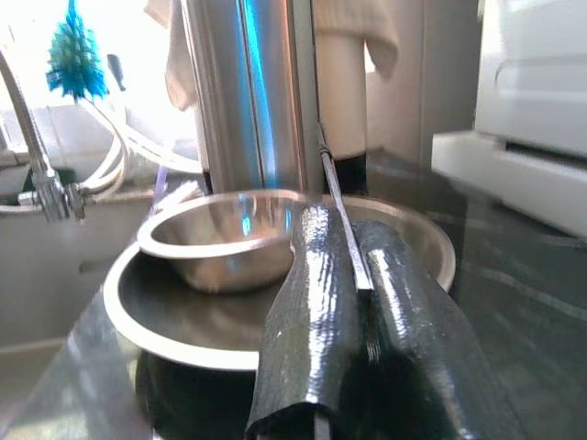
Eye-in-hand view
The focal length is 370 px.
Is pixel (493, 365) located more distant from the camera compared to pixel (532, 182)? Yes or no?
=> no
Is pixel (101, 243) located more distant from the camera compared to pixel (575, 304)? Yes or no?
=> yes
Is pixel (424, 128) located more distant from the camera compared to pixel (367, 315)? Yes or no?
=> yes
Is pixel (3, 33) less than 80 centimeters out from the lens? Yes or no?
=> yes
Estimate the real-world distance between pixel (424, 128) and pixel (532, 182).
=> 29.2 centimeters
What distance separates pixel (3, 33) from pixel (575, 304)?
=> 56.7 centimeters
